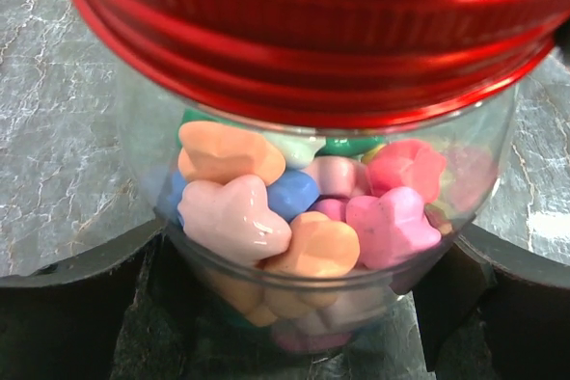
Please find the distance between the red round lid and the gripper's fingertips. Measure in millimetres. A rough figure will do. 115 mm
In this image, how far are the gripper's fingertips from the jar located at 315,99 (millimetres)? A rough figure will do. 106 mm
